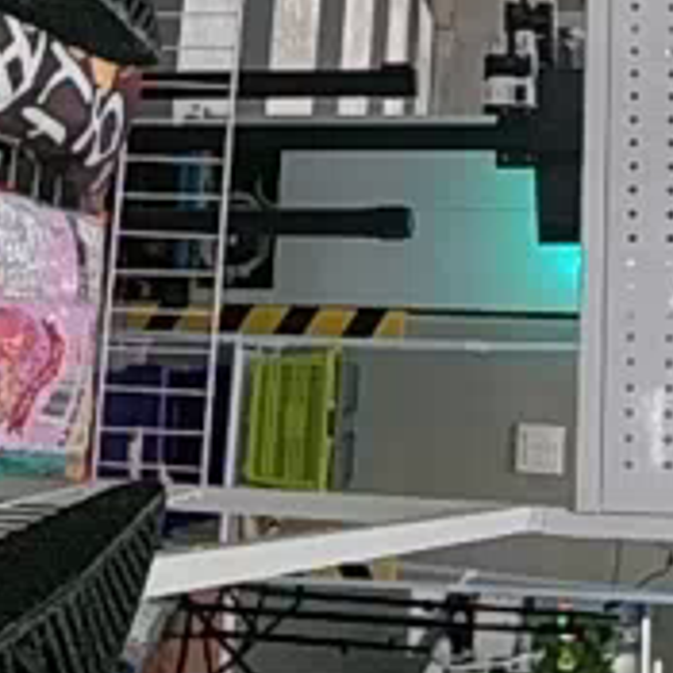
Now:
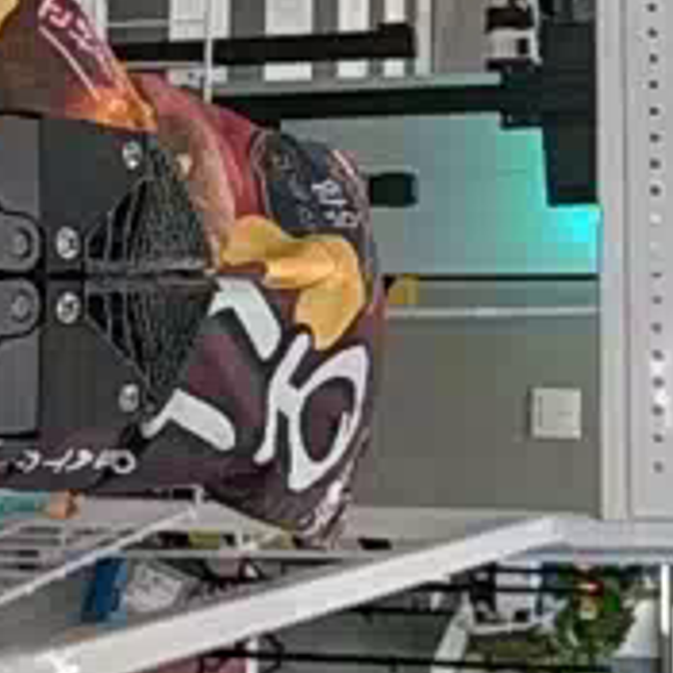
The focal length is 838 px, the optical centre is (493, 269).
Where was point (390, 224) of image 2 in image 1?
[384, 257]
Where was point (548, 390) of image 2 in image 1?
[532, 426]
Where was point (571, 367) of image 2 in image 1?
[555, 403]
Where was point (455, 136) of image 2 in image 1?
[452, 173]
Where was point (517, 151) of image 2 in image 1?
[510, 190]
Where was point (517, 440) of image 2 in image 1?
[501, 475]
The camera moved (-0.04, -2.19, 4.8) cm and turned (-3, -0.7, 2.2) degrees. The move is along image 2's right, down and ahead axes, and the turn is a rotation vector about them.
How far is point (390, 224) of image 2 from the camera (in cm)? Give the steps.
Match in image 1: (384, 257)
Lens distortion: small
Corrected for the turn = (384, 257) rotated by (3, 0.7, -2.2) degrees = (393, 217)
Shift in y = 217 - 224 = -7 px, too small to triangulate
Depth ≈ 227.5 cm
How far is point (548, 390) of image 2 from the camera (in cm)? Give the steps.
Match in image 1: (532, 426)
Lens distortion: small
Corrected for the turn = (532, 426) rotated by (3, 0.7, -2.2) degrees = (547, 379)
Shift in y = 379 - 390 = -11 px
Pixels from centre = 379 - 269 = 110 px
Depth = (focal length * move down - pixels from centre * move ahead) / shift = (838 * (-2.19) - 110 * 4.8) / (-11) = (-1835.22 - 528) / (-11) = -2363.22 / (-11) = 214.8 cm
